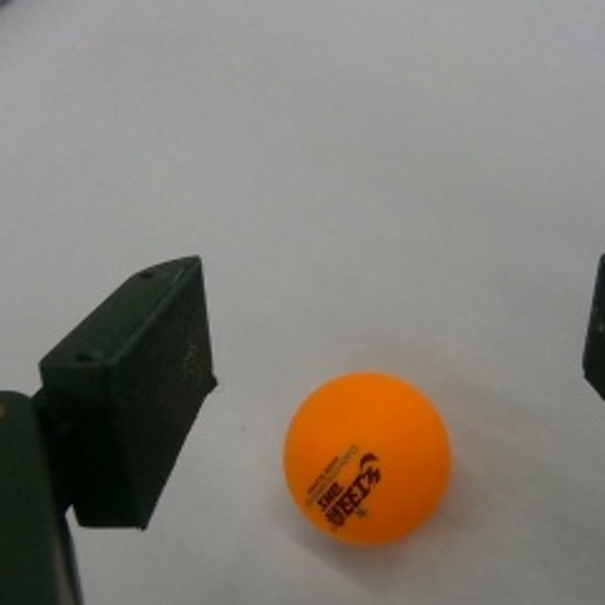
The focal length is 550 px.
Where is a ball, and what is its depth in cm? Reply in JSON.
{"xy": [366, 452], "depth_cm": 11.4}
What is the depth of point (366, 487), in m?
0.113
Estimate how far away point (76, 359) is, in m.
0.069
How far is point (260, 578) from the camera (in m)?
0.139
